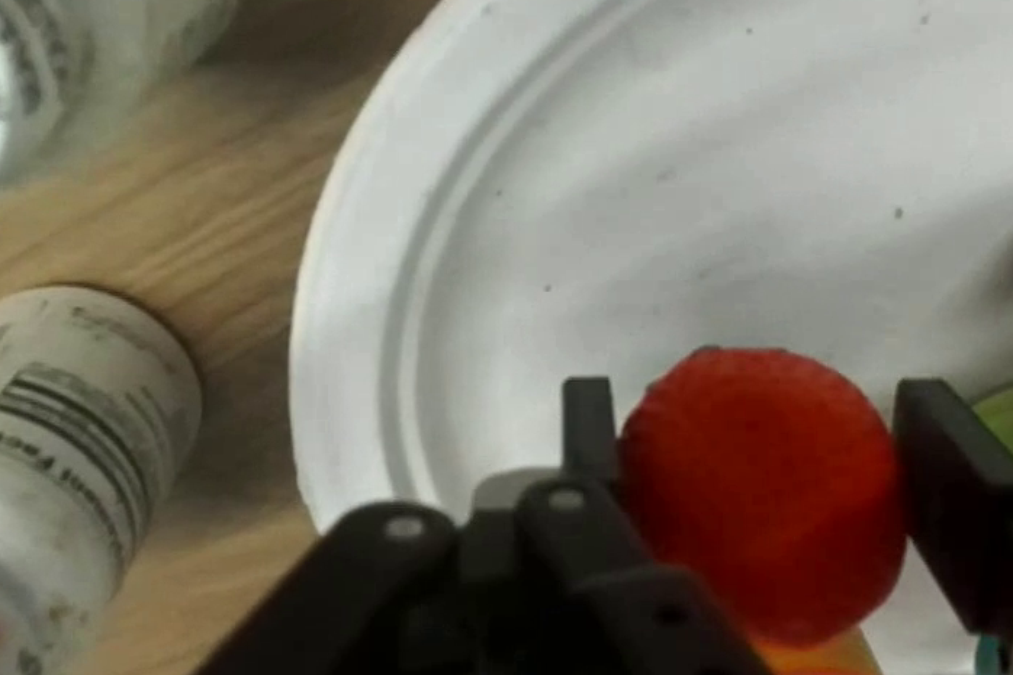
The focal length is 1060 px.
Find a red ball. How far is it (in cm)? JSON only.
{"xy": [756, 449], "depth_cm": 14.4}
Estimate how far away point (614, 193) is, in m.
0.191
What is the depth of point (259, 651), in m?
0.097
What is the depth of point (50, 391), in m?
0.170
